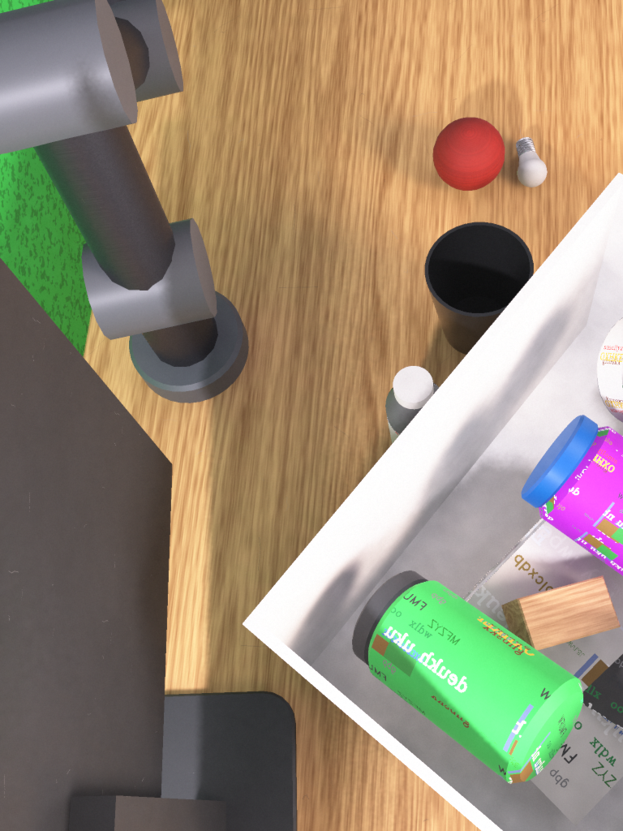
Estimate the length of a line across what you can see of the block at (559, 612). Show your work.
Actual span ≈ 3.6 cm
Endpoints: (553, 589), (568, 641)
Span in pixels = sqrt((568 - 553)^2 + (641 - 589)^2) = 54 px
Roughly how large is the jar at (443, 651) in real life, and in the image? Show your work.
Actual span ≈ 15.3 cm
Endpoints: (372, 595), (561, 745)
Span in pixels = sqrt((561 - 372)^2 + (745 - 595)^2) = 241 px
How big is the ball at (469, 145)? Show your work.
Actual span ≈ 6.5 cm
Endpoints: (469, 117), (469, 190)
Span in pixels = 190 - 117 = 73 px
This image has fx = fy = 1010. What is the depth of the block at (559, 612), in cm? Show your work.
Depth = focal length * actual span / span in pixels = 1010 * 3.6 / 54 = 67.3 cm
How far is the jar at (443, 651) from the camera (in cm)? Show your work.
Depth = focal length * actual span / span in pixels = 1010 * 15.3 / 241 = 64.1 cm
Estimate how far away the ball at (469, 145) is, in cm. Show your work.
Depth = focal length * actual span / span in pixels = 1010 * 6.5 / 73 = 89.9 cm
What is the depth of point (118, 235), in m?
0.720
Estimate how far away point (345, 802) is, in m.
0.781
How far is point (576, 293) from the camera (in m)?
0.784
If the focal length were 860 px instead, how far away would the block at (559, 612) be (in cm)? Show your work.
Depth = focal length * actual span / span in pixels = 860 * 3.6 / 54 = 57.3 cm
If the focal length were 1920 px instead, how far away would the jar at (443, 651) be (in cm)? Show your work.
Depth = focal length * actual span / span in pixels = 1920 * 15.3 / 241 = 121.9 cm
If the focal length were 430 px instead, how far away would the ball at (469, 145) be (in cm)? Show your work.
Depth = focal length * actual span / span in pixels = 430 * 6.5 / 73 = 38.3 cm
